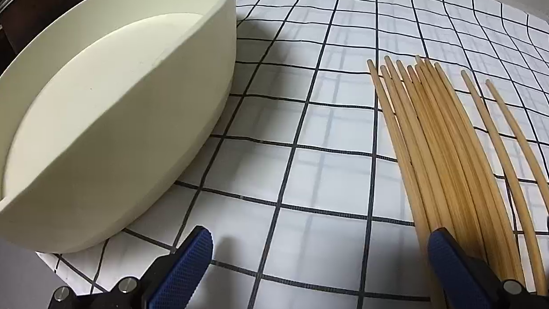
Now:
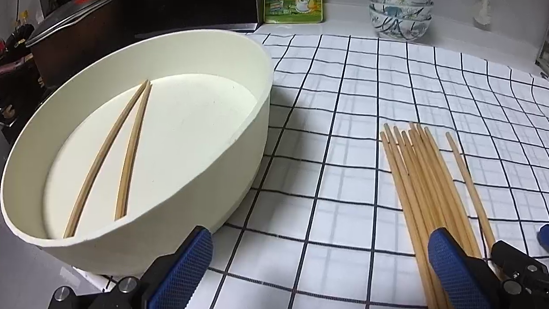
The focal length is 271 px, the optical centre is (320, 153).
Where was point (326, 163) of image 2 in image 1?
[311, 101]
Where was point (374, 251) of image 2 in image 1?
[372, 219]
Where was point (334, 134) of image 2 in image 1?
[323, 68]
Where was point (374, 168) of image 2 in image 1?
[373, 108]
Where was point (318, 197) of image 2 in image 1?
[297, 144]
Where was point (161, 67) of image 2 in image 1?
[128, 12]
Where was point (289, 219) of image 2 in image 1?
[258, 174]
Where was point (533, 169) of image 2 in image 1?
out of view
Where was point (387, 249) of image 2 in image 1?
[390, 217]
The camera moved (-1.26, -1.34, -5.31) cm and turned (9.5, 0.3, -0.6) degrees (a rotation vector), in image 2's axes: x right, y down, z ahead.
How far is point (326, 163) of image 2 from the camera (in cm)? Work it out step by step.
Match in image 1: (311, 101)
Lens distortion: small
Corrected for the turn = (311, 101) rotated by (-9.5, -0.3, 0.6) degrees = (310, 146)
Disparity in y = 146 - 163 = -17 px
Pixels from centre = 146 - 153 = -7 px
Depth = (focal length × move down - pixels from centre × move ahead) / disparity = (271 × (-1.34) - (-7) × (-5.31)) / (-17) = (-363.14 - 37.17) / (-17) = -400.31 / (-17) = 23.5 cm
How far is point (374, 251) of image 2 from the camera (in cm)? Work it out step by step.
Match in image 1: (372, 219)
Lens distortion: too large to triangulate
Estimated depth ≈ 18.0 cm
